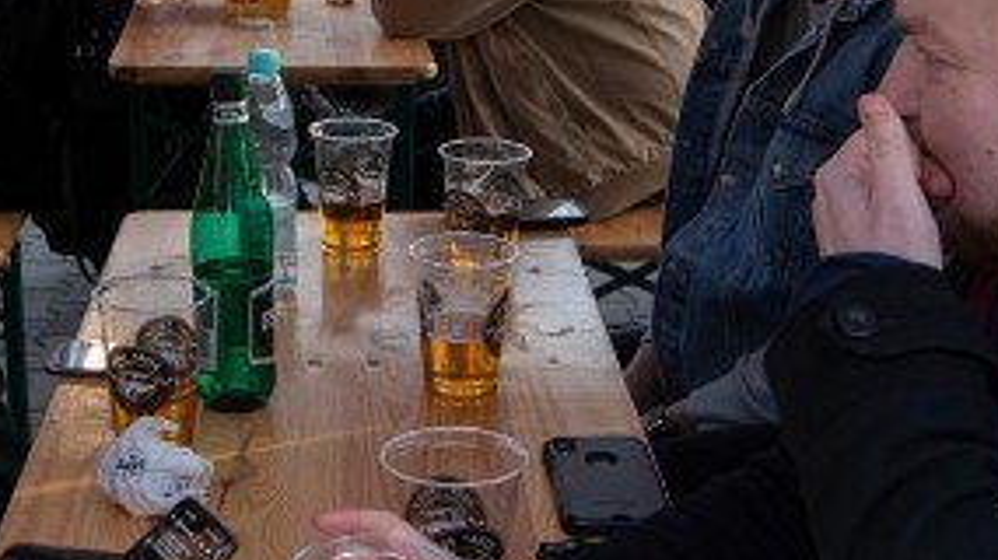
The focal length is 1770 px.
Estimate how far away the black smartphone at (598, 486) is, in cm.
187.7
